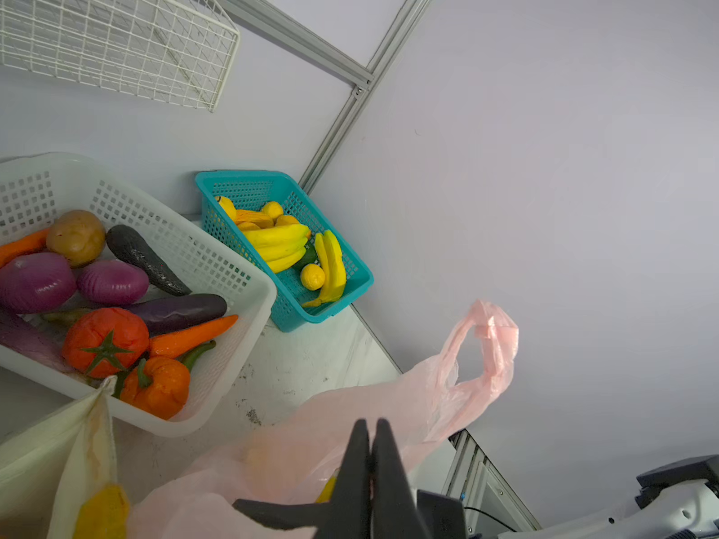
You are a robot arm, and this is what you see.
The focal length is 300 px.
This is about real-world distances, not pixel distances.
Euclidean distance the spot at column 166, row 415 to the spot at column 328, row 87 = 24.3 inches.
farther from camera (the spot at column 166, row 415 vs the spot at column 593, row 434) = The spot at column 593, row 434.
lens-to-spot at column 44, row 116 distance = 15.6 inches.
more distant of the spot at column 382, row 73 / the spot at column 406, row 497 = The spot at column 382, row 73.
